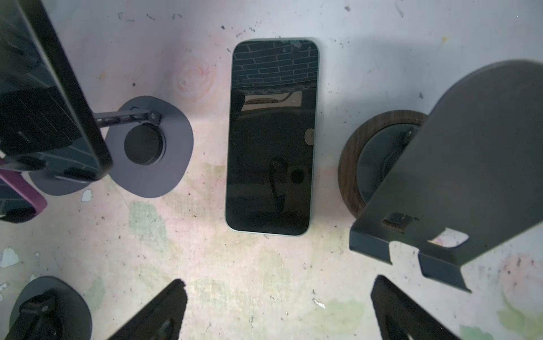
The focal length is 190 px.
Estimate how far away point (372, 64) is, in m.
0.158
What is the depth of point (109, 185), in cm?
17.7
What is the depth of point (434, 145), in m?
0.078
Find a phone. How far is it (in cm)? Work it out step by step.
Position in the image: (274, 66)
Opposite edges: (229, 134), (313, 138)
Size in pixels = √((313 − 229)² + (138 − 134)²) = 84 px
Real size ≈ 7.0 cm
Depth = focal length × real size ÷ size in pixels = 190 × 7.0 ÷ 84 = 15.8 cm
